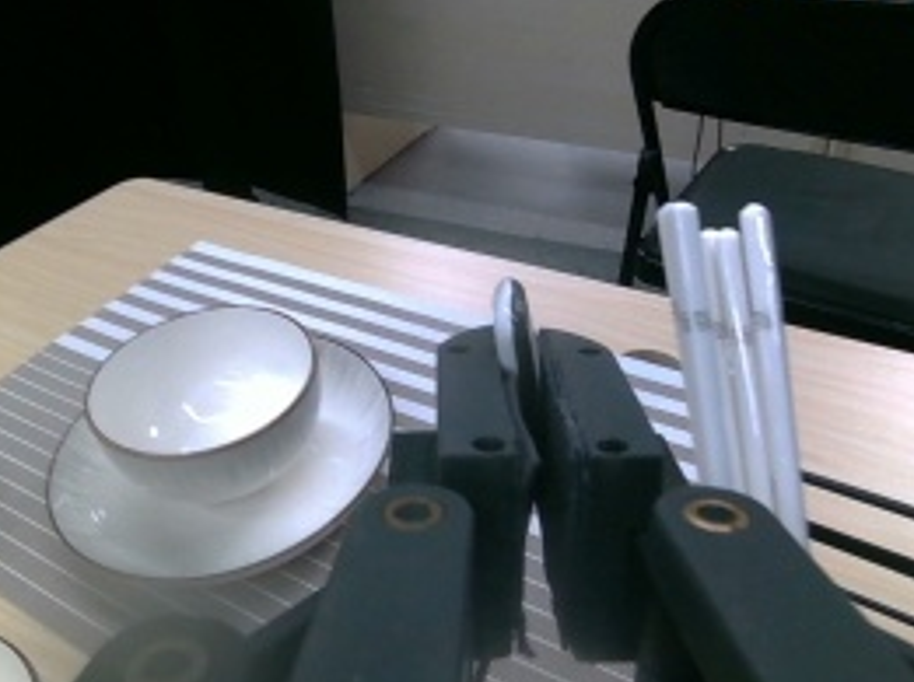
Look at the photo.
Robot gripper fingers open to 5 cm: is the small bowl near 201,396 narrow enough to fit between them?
no
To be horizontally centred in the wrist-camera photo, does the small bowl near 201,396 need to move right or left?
right
